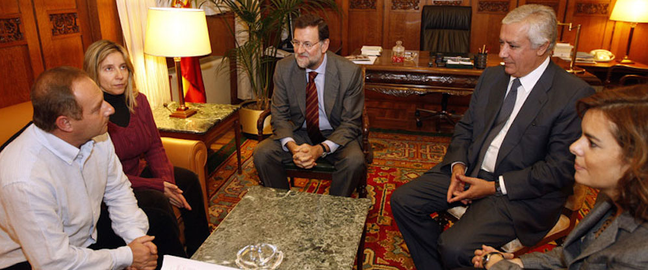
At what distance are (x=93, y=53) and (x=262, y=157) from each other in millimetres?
1072

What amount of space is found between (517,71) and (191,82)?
2868 mm

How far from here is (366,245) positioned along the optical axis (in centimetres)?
259

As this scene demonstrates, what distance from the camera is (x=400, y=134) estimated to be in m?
4.43

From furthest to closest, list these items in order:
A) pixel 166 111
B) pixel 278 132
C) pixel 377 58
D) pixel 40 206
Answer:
pixel 377 58 > pixel 166 111 > pixel 278 132 > pixel 40 206

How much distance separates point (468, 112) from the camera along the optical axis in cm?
242

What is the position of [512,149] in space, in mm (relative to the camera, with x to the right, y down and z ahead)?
(890, 69, 2021)

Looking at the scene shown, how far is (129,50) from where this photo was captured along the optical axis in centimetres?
313

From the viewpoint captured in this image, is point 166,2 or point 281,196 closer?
point 281,196

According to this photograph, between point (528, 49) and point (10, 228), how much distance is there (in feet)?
7.36

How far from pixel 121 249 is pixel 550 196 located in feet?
6.09

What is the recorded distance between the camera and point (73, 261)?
4.91 feet

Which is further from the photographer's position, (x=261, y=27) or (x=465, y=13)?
(x=465, y=13)

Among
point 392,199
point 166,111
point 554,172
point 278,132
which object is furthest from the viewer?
point 166,111

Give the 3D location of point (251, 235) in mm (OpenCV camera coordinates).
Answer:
(-310, 430, 1821)

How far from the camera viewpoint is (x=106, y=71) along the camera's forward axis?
222 cm

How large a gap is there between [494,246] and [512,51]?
924mm

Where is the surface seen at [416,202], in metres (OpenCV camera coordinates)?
(0.48, 0.35, 2.20)

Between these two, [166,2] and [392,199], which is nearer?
[392,199]

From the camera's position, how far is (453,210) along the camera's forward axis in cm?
216

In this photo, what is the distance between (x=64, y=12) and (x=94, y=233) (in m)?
1.62

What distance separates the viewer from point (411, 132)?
4.48 m

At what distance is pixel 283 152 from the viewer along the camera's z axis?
270cm
